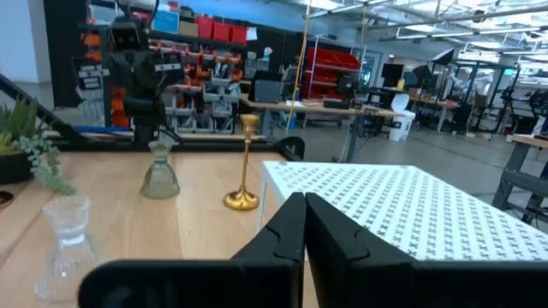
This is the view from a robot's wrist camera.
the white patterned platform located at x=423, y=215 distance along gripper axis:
4.6 in
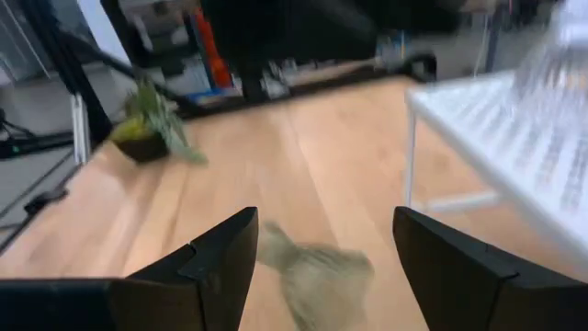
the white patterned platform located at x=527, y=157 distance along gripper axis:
2.4 in
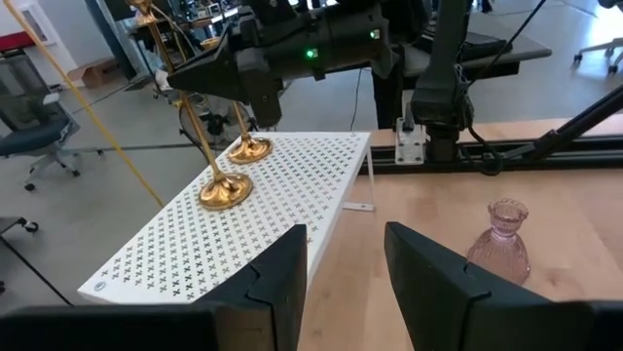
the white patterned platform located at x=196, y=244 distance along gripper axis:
7.1 in
